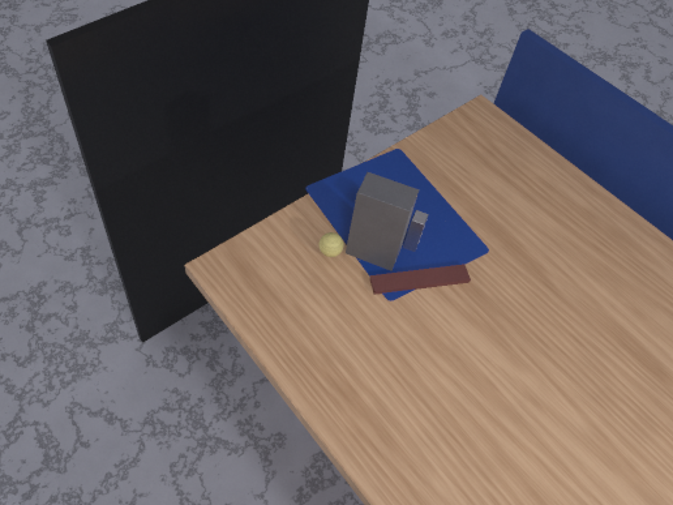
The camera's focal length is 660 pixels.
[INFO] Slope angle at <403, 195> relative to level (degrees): 0 deg
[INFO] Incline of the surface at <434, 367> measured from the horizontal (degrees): 0 deg
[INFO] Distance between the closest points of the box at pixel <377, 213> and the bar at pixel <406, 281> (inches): 0.3 inches
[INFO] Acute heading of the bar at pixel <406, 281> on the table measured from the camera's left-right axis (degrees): 12 deg
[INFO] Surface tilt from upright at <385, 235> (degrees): 0 deg
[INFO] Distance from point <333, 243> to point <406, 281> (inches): 5.1 inches
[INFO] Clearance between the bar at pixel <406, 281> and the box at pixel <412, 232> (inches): 1.5 inches
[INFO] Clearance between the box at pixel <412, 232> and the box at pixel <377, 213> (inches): 0.3 inches
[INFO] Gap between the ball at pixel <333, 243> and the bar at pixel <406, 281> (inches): 2.3 inches
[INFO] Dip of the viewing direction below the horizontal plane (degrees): 56 deg
